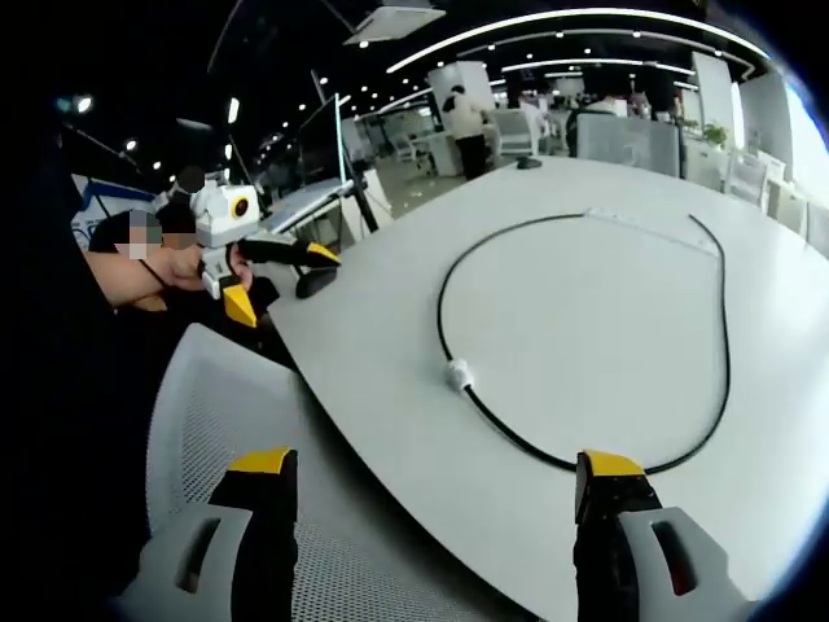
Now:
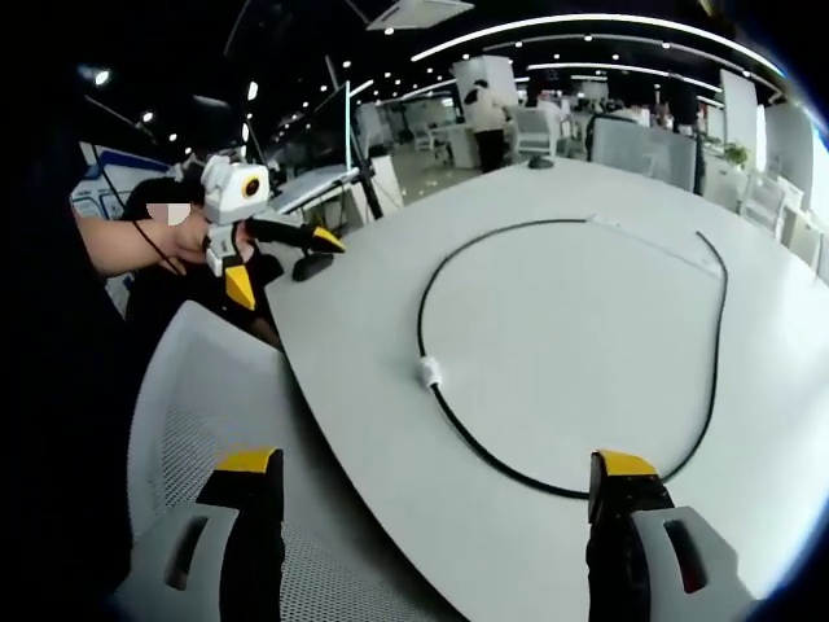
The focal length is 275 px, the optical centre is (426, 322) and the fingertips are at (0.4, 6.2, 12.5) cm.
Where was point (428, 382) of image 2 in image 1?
[461, 385]
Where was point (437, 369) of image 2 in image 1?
[468, 371]
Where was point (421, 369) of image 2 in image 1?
[452, 373]
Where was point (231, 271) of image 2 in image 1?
[229, 291]
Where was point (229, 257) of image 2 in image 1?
[226, 277]
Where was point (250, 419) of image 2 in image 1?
[266, 430]
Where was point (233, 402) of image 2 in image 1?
[247, 414]
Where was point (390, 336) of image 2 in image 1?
[410, 343]
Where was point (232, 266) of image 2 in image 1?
[230, 285]
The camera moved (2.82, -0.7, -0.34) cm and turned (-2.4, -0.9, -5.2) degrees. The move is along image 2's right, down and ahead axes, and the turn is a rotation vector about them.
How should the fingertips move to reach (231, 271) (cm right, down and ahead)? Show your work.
Match in image 1: (229, 291)
Lens distortion: too large to triangulate
Depth by eye ≈ 20.7 cm
Right of the camera ≈ -18.4 cm
Down from the camera ≈ -4.8 cm
Offset = (right, down, depth) − fingertips = (-18.4, -4.8, 20.7) − (0.4, 6.2, 12.5) = (-18.8, -11.0, 8.2) cm
Between the fingers? no
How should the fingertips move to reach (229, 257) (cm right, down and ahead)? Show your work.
Match in image 1: (226, 277)
Lens distortion: too large to triangulate
Depth by eye ≈ 21.6 cm
Right of the camera ≈ -19.6 cm
Down from the camera ≈ -6.5 cm
Offset = (right, down, depth) − fingertips = (-19.6, -6.5, 21.6) − (0.4, 6.2, 12.5) = (-20.0, -12.7, 9.1) cm
Between the fingers? no
